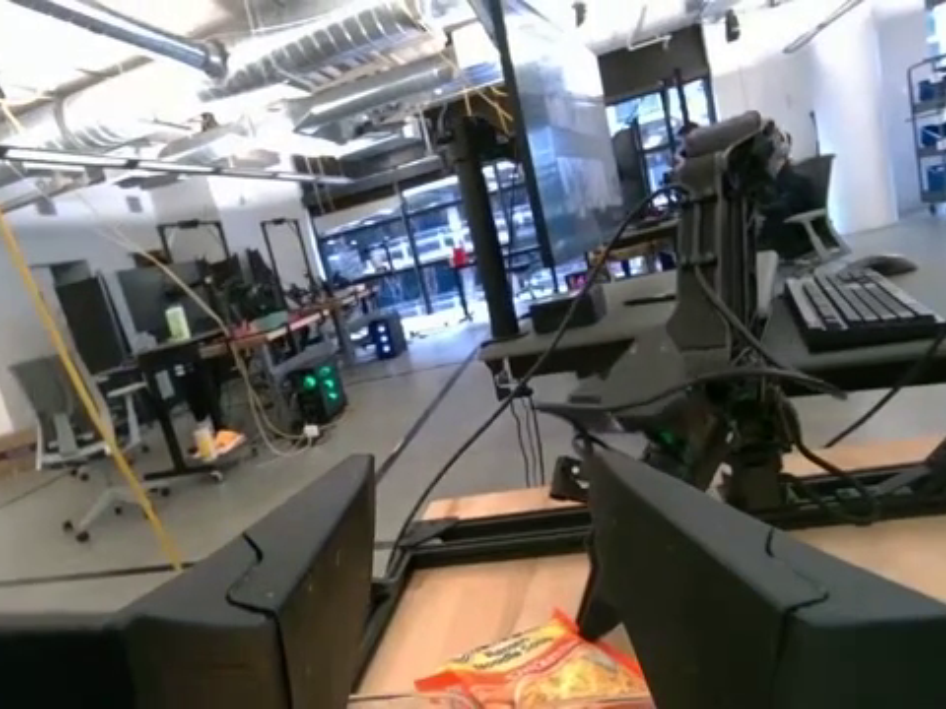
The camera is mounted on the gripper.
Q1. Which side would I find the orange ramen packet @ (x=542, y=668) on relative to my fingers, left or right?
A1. Right.

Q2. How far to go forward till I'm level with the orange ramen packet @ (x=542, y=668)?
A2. 0.26 m.

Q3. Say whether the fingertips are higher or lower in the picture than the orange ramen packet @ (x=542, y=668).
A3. Higher.

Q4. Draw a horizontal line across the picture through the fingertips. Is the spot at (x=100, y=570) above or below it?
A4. Below.

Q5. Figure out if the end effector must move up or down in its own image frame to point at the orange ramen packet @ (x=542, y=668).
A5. Down.

